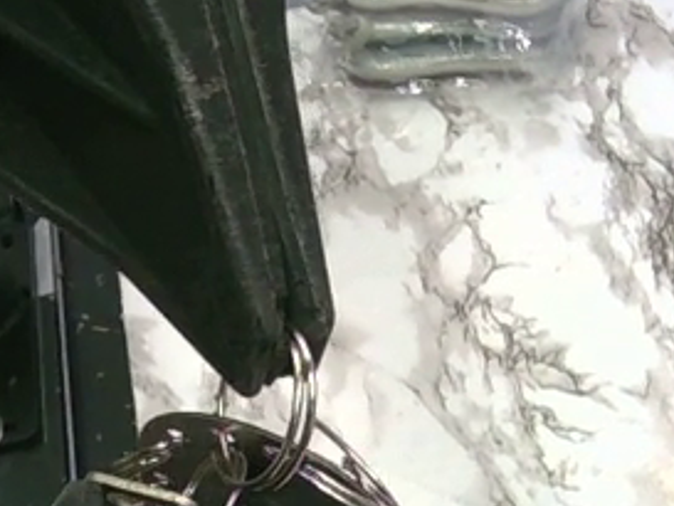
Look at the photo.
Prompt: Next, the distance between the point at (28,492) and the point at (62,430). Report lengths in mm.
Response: 40

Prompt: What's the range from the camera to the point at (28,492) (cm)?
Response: 47.1

